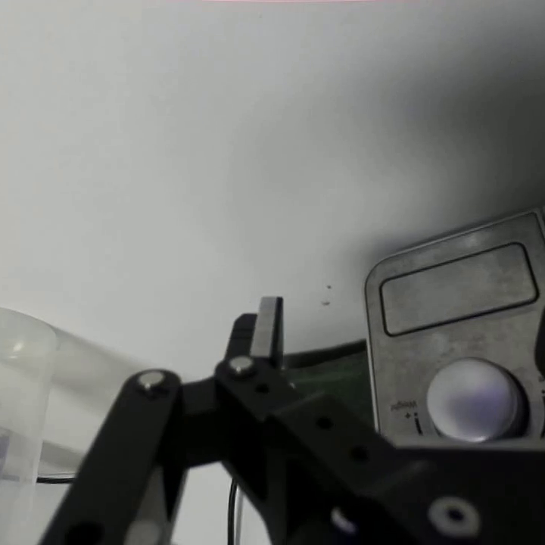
the rectangular button @ (478,284) longest dimension:
0.059 meters.
nearer of the round silver knob @ (475,398) and the rectangular button @ (478,284):
The round silver knob.
